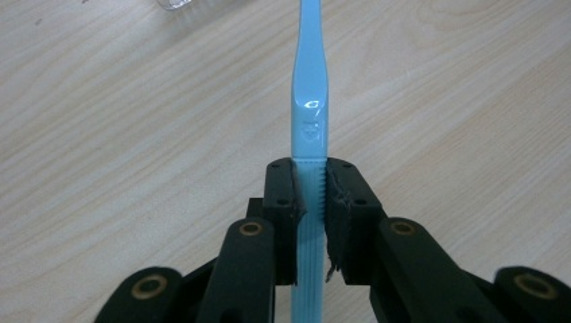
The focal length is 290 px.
Checking: how far is the point at (461, 263) from my camera right now? Tell me briefly.
Roughly 156 millimetres.
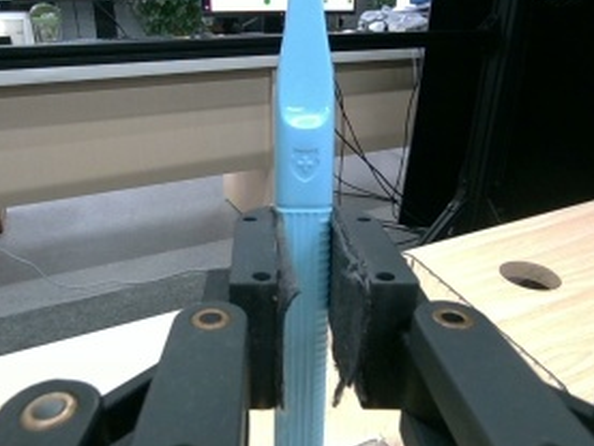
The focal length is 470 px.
Checking: how far is the point at (101, 80) from my camera right now? Tell me briefly.
Roughly 1279 millimetres.
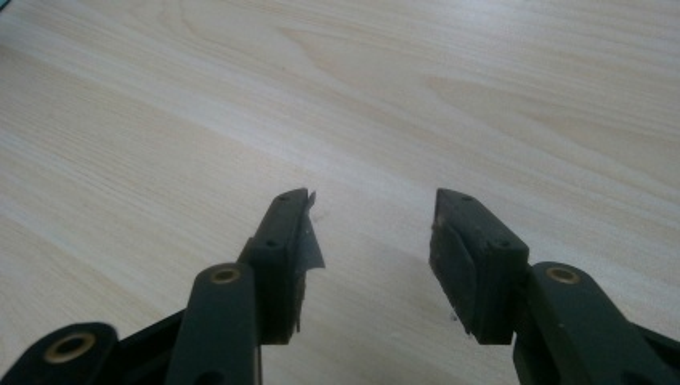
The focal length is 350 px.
Checking: how far is the point at (416, 303) from my camera right now? Tell me briefly.
Roughly 136 millimetres.
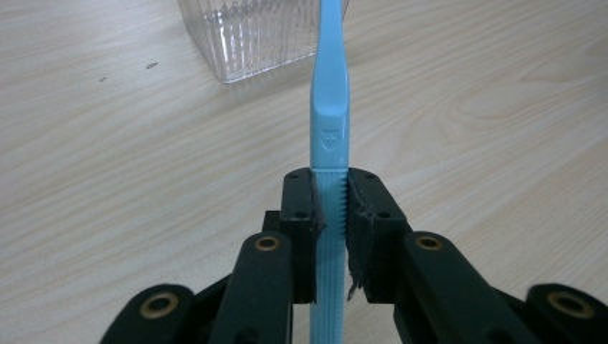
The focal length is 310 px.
Checking: how far is the point at (25, 260) from my camera right now? Tell me briefly.
Roughly 156 millimetres.
